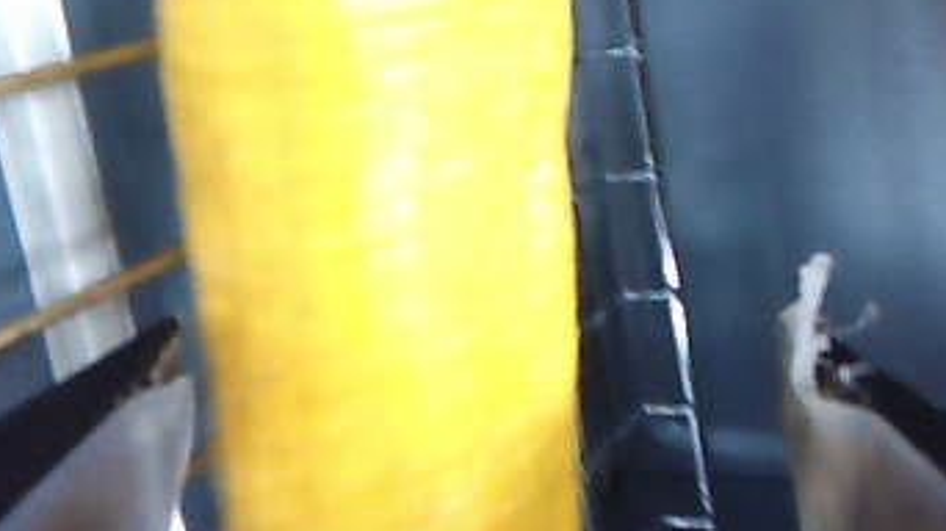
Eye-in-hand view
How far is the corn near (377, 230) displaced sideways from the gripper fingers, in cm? 1.2 cm to the left
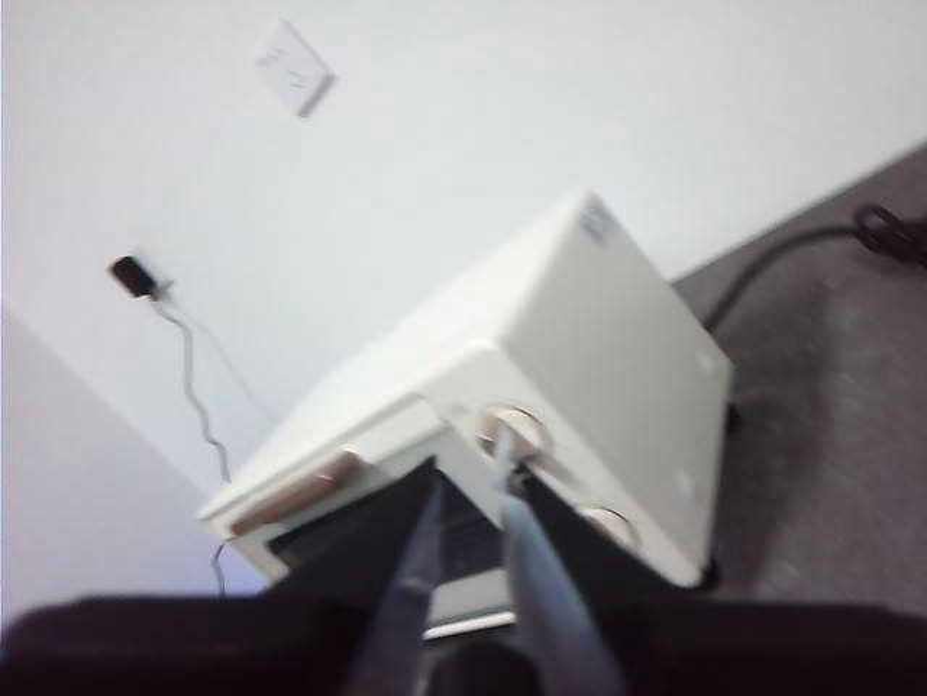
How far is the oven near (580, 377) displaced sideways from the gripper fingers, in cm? 5.8 cm to the right
